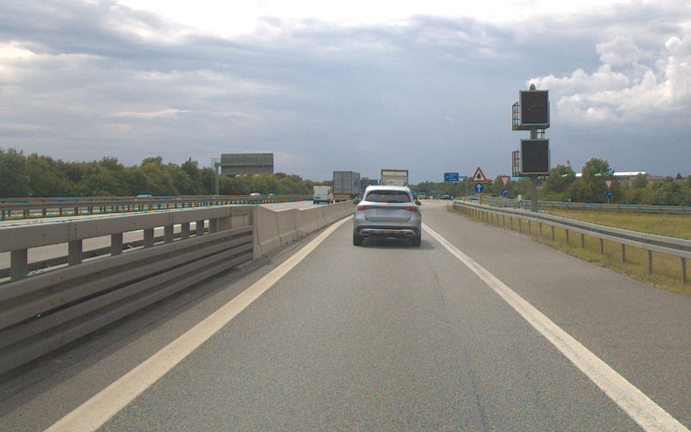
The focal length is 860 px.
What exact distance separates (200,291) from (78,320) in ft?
14.5

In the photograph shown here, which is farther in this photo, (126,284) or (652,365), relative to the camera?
(126,284)

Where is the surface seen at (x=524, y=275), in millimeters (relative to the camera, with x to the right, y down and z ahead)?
(3275, 1046, 15657)

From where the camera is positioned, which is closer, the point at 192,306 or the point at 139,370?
the point at 139,370

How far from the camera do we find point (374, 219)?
22578 mm

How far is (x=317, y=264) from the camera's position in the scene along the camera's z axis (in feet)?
57.7

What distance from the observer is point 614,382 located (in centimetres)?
686

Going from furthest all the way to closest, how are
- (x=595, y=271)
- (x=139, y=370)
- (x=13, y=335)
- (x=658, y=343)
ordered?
(x=595, y=271), (x=658, y=343), (x=139, y=370), (x=13, y=335)

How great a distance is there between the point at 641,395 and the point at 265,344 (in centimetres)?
375

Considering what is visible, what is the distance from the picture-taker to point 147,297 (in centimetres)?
1055

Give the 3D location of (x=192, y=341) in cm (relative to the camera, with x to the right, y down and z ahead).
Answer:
(-152, 119, 884)

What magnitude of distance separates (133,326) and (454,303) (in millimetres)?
4244

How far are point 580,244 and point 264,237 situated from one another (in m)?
9.01

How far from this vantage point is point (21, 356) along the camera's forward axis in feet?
23.4

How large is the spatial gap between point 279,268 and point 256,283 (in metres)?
2.61

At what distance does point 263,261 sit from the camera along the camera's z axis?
1821 centimetres

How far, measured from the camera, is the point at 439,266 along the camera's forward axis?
17.2 m

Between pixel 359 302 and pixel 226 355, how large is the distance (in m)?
3.91

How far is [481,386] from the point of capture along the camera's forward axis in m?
6.76

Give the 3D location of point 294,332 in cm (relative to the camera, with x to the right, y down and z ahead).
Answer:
(-54, 120, 945)

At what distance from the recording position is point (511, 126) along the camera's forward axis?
4345 cm

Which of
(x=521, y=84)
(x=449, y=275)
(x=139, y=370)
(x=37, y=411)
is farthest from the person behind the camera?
(x=521, y=84)

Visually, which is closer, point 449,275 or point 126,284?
point 126,284
